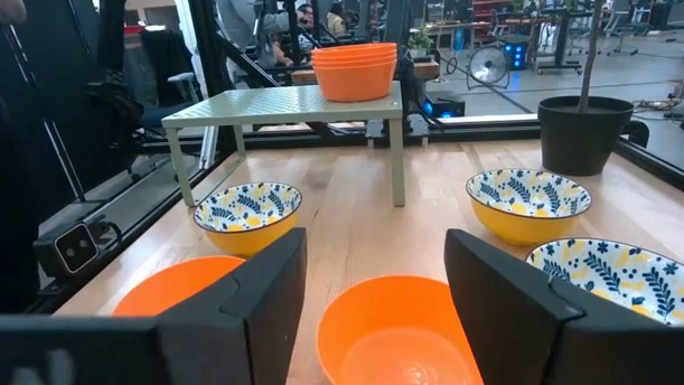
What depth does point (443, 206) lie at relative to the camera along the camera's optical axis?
48.2cm

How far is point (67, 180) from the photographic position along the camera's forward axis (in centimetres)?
288.1

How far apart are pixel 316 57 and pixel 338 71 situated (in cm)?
3.9

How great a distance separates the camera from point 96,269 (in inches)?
16.39

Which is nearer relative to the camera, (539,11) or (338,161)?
(338,161)

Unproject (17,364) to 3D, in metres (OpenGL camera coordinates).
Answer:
(-0.031, -0.016, -0.034)

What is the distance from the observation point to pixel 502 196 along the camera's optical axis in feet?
1.444

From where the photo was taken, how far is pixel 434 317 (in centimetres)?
28.3

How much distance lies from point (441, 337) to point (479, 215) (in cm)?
16.1

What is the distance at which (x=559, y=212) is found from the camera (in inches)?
15.71

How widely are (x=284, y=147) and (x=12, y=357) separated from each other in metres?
0.769

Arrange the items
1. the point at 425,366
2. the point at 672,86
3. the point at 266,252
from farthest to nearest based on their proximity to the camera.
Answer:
the point at 672,86, the point at 425,366, the point at 266,252

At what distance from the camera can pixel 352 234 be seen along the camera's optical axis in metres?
0.441

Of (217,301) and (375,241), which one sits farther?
(375,241)

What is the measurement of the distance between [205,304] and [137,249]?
46.2 cm

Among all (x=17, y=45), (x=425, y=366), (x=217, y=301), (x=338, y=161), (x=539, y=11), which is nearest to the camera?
(x=217, y=301)

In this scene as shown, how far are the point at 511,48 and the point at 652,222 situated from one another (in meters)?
3.727

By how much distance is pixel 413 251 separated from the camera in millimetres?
396

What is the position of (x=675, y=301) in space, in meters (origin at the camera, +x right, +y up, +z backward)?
(0.241, -0.079, -0.260)

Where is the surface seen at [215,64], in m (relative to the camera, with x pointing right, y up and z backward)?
(-0.255, 0.259, -0.729)

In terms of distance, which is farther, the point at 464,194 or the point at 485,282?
the point at 464,194

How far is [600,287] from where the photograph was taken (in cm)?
29.1

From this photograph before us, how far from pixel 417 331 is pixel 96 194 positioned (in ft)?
11.767
